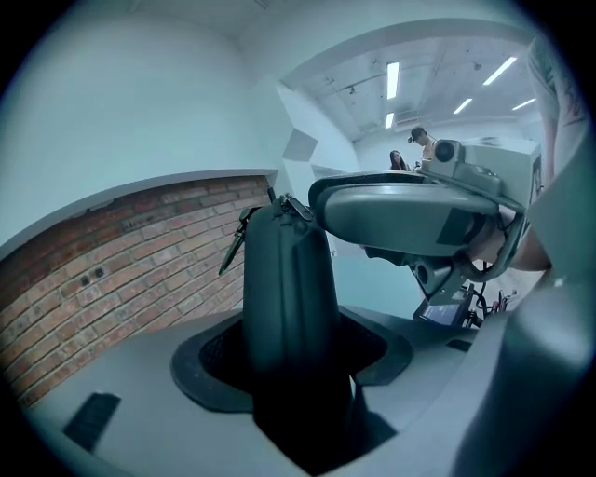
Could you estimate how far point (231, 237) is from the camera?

approximately 77.7 cm

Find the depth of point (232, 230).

approximately 78.8 cm

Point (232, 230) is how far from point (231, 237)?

approximately 4.0 cm

